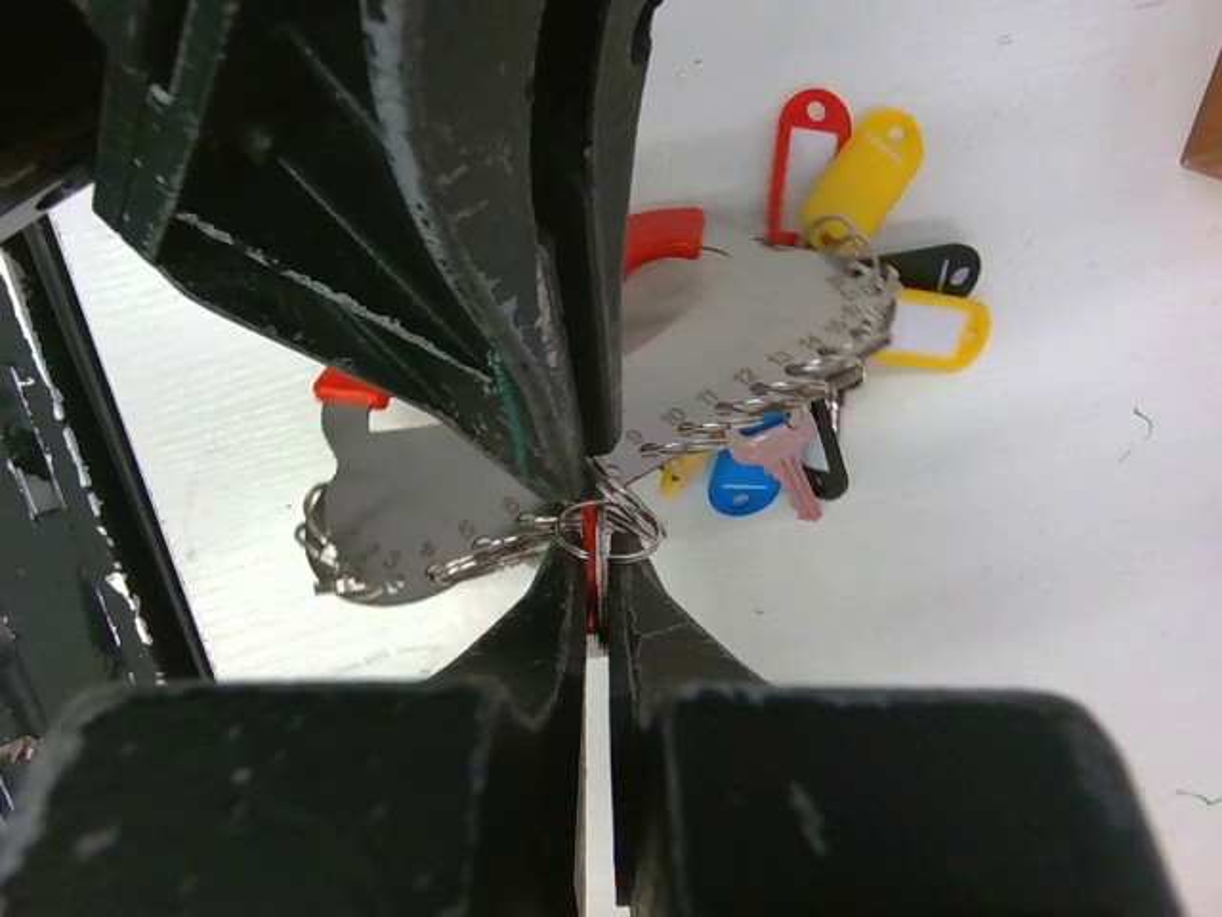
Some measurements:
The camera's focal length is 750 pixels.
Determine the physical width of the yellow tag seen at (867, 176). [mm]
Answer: My estimate is 21mm.
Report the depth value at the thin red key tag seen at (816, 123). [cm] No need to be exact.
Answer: 22cm, roughly.
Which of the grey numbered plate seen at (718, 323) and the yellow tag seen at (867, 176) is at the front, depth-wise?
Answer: The grey numbered plate is closer.
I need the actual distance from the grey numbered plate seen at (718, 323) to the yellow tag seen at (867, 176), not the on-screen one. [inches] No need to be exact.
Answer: My estimate is 3in.
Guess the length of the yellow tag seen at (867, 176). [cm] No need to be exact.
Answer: It's about 4cm long.
